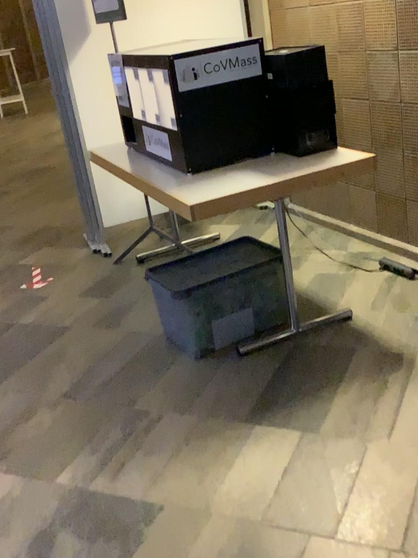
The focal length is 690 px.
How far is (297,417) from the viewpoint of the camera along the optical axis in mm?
2491

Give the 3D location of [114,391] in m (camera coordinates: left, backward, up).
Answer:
(0.39, -2.85, -0.46)

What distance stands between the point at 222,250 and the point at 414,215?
1099 mm

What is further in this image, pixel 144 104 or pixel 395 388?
pixel 144 104

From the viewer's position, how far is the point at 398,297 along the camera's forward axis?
3.23 metres

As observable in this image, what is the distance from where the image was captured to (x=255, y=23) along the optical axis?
441 cm

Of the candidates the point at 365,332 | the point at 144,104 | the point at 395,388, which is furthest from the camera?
the point at 144,104

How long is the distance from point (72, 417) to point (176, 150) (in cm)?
122

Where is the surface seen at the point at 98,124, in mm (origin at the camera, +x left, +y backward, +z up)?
(680, -4203, 953)

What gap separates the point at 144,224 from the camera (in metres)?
4.58

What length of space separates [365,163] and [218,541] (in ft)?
5.43

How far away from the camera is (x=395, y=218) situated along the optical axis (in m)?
3.76

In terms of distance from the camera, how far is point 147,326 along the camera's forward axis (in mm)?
3392

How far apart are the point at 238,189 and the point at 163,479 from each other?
1117 millimetres

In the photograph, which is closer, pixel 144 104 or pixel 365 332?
pixel 365 332

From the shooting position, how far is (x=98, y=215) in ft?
15.1

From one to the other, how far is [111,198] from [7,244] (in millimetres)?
920

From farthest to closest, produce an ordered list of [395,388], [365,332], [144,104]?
[144,104]
[365,332]
[395,388]

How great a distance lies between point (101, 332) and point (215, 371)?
769mm

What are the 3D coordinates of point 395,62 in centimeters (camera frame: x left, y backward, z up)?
(-92, -336, 107)

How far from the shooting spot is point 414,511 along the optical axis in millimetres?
1972

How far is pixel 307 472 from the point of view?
220 centimetres
